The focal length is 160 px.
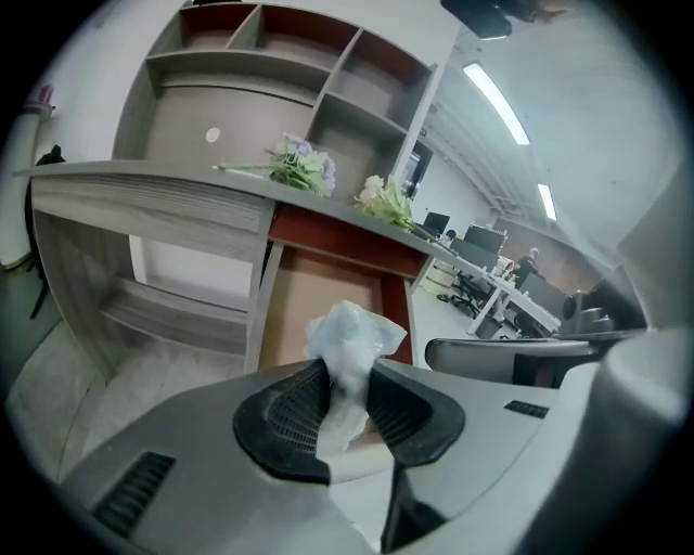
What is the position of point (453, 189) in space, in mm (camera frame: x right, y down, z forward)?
(2626, -2198, 3333)

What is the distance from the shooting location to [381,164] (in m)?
0.47

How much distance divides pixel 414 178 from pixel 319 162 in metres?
3.89

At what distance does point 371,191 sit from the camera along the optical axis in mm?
349

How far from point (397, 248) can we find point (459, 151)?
4.29 m

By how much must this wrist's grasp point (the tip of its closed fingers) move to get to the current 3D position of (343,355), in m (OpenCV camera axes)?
(-0.011, -0.010, -0.025)

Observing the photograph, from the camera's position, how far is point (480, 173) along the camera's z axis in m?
2.85

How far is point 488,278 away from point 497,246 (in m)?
0.45

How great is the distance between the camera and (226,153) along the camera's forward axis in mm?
362

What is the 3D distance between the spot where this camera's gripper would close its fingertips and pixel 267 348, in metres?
0.13

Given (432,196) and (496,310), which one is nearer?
(496,310)

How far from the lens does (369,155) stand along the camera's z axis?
0.48 m

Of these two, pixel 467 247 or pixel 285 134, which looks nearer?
pixel 285 134

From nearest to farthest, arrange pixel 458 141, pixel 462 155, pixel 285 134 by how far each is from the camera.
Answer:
pixel 285 134
pixel 458 141
pixel 462 155

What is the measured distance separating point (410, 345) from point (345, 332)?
5.92 inches

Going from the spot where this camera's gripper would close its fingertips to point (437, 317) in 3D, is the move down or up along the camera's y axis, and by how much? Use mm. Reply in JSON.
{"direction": "down", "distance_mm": 477}

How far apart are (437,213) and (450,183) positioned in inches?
31.89

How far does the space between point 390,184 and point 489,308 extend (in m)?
2.25

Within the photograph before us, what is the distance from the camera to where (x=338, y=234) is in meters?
0.18

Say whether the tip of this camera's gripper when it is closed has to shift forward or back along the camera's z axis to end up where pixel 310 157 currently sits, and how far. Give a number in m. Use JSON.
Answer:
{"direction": "forward", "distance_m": 0.150}

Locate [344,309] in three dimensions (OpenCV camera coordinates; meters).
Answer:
(-0.002, 0.019, 0.094)

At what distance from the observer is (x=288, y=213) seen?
0.526 ft

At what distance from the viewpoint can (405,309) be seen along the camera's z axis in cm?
22.6

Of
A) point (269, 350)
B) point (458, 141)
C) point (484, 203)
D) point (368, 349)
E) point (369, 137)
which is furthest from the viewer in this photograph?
point (484, 203)

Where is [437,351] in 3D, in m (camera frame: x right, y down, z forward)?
(0.063, 0.052, 0.100)

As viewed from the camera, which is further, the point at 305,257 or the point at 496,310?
the point at 496,310

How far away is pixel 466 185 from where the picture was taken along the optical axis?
331.7 centimetres
